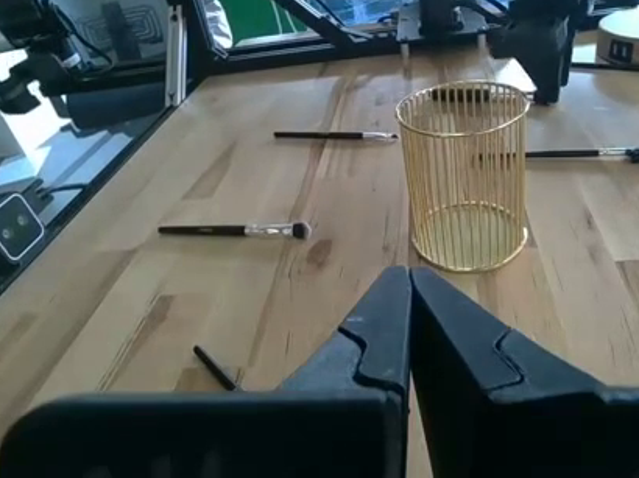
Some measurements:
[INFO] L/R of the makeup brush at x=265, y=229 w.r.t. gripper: left
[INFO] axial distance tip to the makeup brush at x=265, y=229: 27.3 centimeters
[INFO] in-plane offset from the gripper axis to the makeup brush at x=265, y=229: left 9.1 centimeters, down 10.9 centimeters
